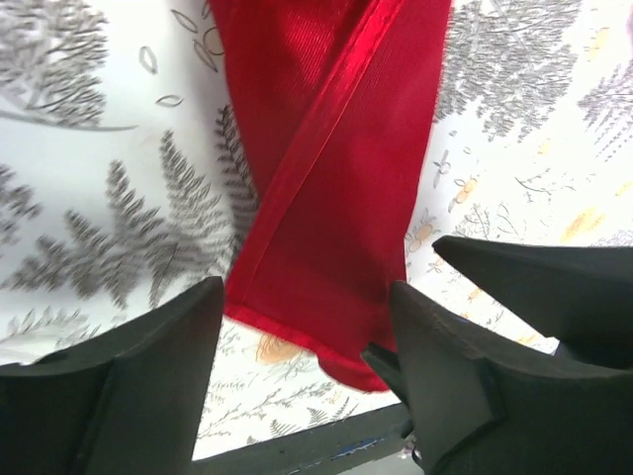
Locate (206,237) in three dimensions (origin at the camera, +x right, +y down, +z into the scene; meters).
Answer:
(-0.039, -0.002, 0.149)

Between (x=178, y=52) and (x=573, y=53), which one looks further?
(x=573, y=53)

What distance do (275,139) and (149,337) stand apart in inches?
2.62

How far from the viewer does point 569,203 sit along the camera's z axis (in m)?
0.307

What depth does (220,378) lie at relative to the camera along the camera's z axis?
212mm

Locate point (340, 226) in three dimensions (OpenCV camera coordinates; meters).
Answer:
(0.012, -0.006, 0.149)

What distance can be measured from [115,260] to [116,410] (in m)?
0.079

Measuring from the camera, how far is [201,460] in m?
0.260

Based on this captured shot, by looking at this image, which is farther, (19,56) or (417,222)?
(417,222)

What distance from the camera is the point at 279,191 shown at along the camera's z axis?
0.128m

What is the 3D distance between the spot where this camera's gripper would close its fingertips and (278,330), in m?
0.039

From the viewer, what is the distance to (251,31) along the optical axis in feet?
0.340

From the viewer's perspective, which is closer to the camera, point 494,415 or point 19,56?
point 494,415

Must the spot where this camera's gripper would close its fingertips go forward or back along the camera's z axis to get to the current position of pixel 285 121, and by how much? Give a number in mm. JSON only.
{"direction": "back", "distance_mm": 35}

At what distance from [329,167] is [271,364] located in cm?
14.3

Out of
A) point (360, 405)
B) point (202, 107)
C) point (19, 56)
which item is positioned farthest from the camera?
point (360, 405)

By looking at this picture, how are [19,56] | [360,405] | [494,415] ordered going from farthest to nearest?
[360,405], [19,56], [494,415]

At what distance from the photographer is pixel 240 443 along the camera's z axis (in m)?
0.275

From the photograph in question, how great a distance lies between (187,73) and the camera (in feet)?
0.361

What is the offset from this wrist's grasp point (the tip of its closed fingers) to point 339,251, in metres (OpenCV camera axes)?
(0.014, -0.014, 0.007)

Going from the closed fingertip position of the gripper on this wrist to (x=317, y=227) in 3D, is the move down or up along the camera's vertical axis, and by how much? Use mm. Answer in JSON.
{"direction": "up", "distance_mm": 23}

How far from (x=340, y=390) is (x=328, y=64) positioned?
0.851 feet

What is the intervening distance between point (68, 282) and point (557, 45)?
23.3 cm

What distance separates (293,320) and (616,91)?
243mm

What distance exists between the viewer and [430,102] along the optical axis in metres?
0.132

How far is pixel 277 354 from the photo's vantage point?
0.226m

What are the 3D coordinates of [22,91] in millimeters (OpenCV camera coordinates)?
(-70, -37, 94)
